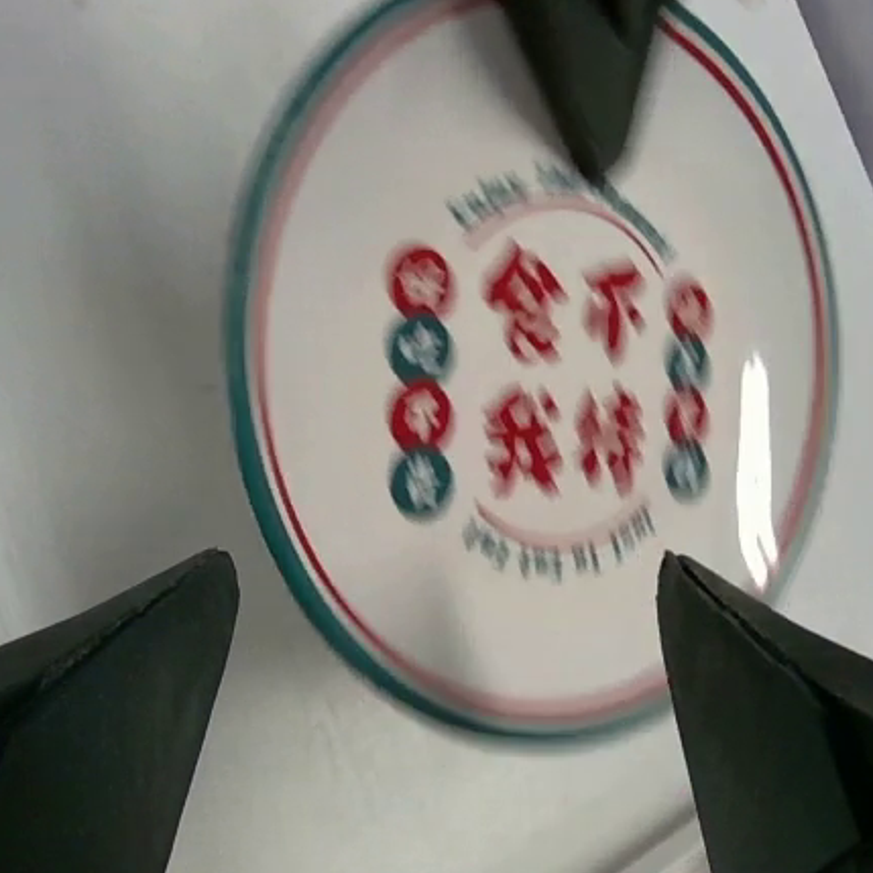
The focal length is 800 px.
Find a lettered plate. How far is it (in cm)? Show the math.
Position in the image: (515, 381)
Opposite edges: (504, 733), (547, 126)
Apparent span = sqrt((547 - 504)^2 + (733 - 126)^2) = 609 px
Real span: about 15.7 cm
Depth = focal length * real span / apparent span = 800 * 15.7 / 609 = 20.6 cm
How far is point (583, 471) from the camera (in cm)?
22.5
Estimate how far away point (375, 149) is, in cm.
18.0
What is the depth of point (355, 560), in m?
0.186
